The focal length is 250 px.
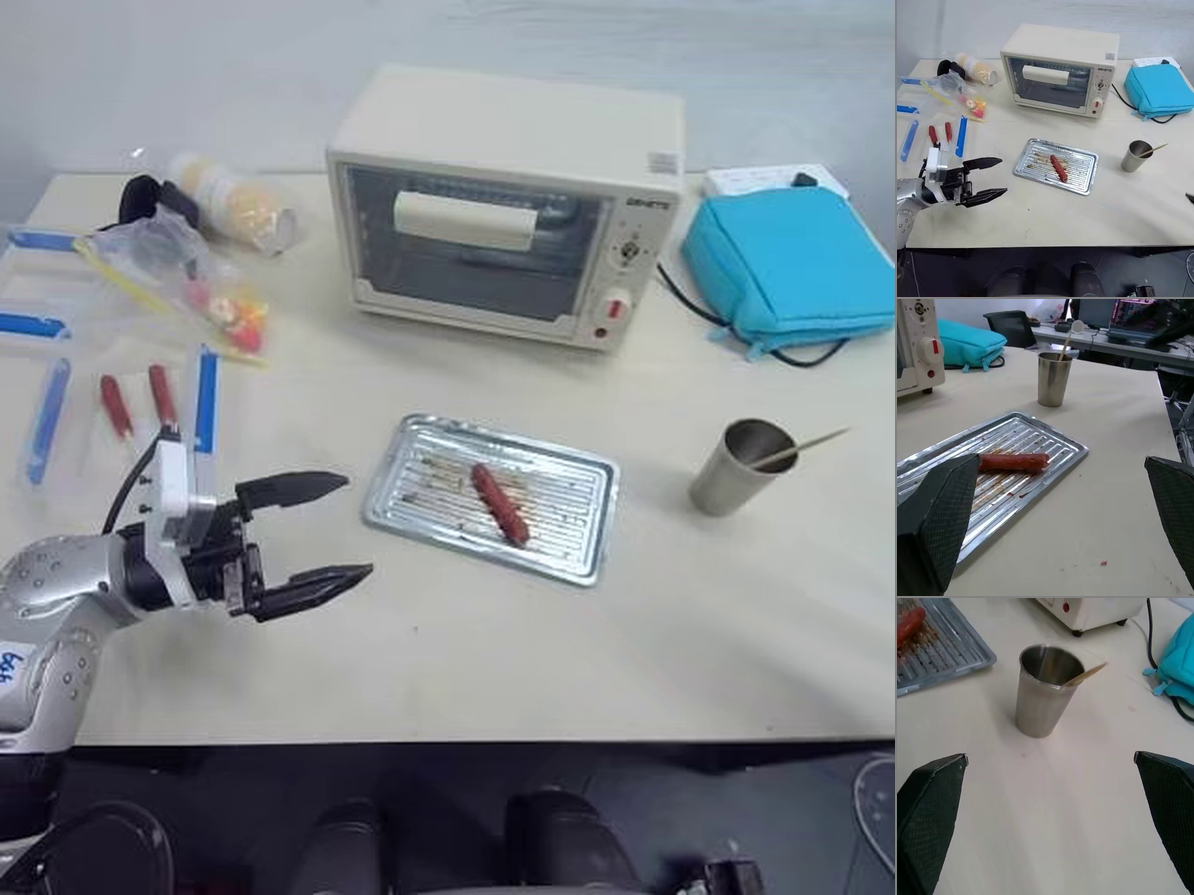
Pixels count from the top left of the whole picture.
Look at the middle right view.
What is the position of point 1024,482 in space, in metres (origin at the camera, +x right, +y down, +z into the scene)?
(-0.023, 0.038, 0.267)

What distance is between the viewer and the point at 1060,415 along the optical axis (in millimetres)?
436

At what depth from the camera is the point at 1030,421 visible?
38.6 centimetres

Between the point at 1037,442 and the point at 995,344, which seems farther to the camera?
the point at 995,344

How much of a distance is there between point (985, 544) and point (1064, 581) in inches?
2.71

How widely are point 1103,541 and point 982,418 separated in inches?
10.67

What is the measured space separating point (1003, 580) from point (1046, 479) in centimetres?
11.8

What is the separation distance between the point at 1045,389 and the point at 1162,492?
0.371 meters

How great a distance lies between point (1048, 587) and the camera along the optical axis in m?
0.173

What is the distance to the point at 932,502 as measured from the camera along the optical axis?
6.3 centimetres

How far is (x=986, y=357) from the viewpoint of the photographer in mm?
621

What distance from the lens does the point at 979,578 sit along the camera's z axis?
0.174 meters

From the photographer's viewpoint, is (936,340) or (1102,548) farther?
(936,340)

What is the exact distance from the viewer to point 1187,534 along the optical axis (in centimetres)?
7.4

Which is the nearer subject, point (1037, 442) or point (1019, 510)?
point (1019, 510)

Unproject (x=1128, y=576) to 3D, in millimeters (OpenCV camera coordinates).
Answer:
(62, 98, 182)

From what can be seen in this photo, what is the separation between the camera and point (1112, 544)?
20.8cm
